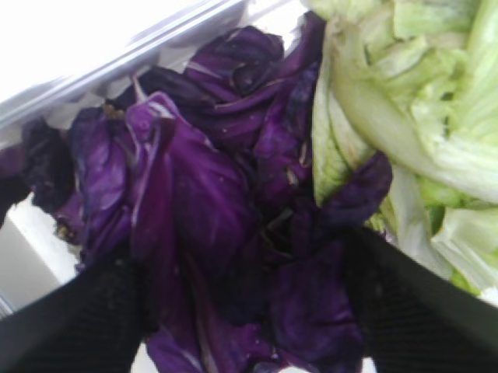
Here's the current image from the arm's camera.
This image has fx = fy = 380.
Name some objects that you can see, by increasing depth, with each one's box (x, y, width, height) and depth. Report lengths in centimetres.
1. green lettuce: [307, 0, 191, 294], 10.1 cm
2. clear plastic container: [0, 0, 306, 311], 13.0 cm

